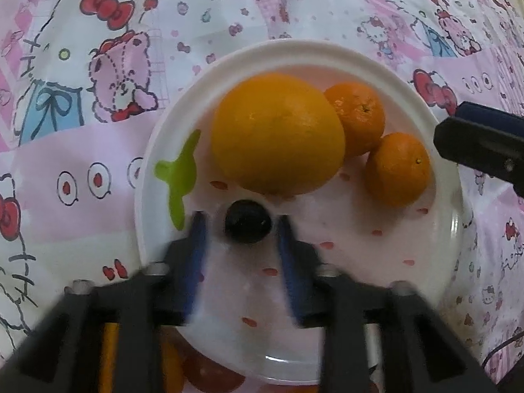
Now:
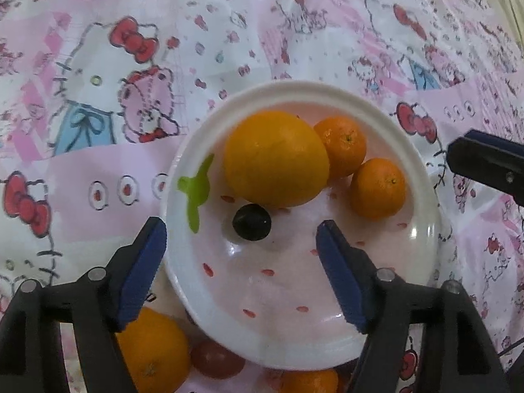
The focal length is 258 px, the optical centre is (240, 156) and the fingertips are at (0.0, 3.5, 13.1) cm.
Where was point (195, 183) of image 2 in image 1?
[178, 168]
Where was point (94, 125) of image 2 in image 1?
[61, 105]
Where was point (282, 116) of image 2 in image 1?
[284, 81]
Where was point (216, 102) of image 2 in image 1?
[203, 68]
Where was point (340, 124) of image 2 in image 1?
[354, 91]
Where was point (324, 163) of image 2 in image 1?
[339, 137]
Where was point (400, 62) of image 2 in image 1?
[413, 25]
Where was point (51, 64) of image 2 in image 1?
[19, 43]
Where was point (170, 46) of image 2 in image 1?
[147, 7]
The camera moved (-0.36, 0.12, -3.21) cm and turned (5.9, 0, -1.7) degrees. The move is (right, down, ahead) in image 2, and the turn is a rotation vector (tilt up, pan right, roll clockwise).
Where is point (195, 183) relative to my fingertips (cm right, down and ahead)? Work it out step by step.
Same point in image 1: (178, 168)
Lens distortion: small
Corrected for the turn = (178, 168) rotated by (-5.9, 0, 1.7) degrees = (177, 193)
Disparity in x = 177 − 195 = -18 px
Pixels from centre = 177 − 240 = -63 px
Depth = (focal length × move right − pixels from centre × move ahead) ÷ disparity = (258 × (-0.36) − (-63) × (-3.21)) ÷ (-18) = (-92.88 − 202.23) ÷ (-18) = -295.11 ÷ (-18) = 16.4 cm
Right of the camera = (x − centre x) × depth ÷ focal length = (195 − 240) × 16.4 ÷ 258 = -2.9 cm
Down from the camera = (y − centre y) × depth ÷ focal length = (183 − 156) × 16.4 ÷ 258 = 1.7 cm
From the fingertips = (right, down, depth) − fingertips = (-2.9, 1.7, 16.4) − (0.0, 3.5, 13.1) = (-2.9, -1.8, 3.3) cm
Is that point where the fingertips would close? no
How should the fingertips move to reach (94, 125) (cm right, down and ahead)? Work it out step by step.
Same point in image 1: (61, 105)
Lens distortion: too large to triangulate
Estimated depth ≈ 16.0 cm
Right of the camera ≈ -10.2 cm
Down from the camera ≈ -2.2 cm
From the fingertips = (right, down, depth) − fingertips = (-10.2, -2.2, 16.0) − (0.0, 3.5, 13.1) = (-10.2, -5.7, 2.9) cm
Is that point where the fingertips would close? no
